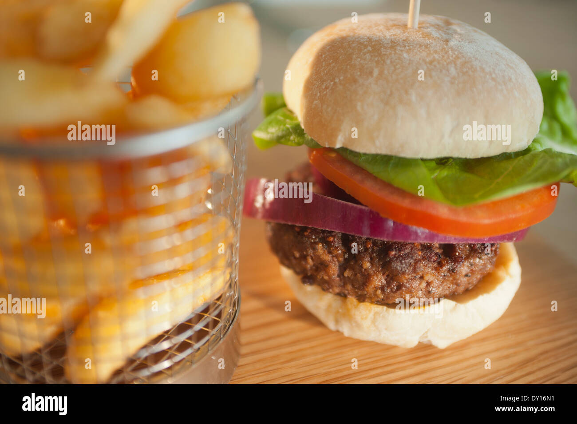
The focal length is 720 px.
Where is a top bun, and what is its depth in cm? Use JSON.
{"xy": [409, 103], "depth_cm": 19.8}
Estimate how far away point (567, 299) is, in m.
0.254
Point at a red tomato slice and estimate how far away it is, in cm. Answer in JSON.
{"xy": [432, 209], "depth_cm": 20.1}
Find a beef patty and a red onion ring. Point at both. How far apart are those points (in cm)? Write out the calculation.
Beef patty: pixel (377, 260), depth ≈ 21.6 cm
Red onion ring: pixel (345, 217), depth ≈ 21.1 cm
Gap across the image ≈ 1.6 cm
Depth gap = 21.6 - 21.1 = 0.5 cm
Distance = √(gap across the image² + depth gap²) = √(1.6² + 0.5²) = 1.7 cm
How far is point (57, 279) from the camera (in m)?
0.165
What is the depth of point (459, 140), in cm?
19.9
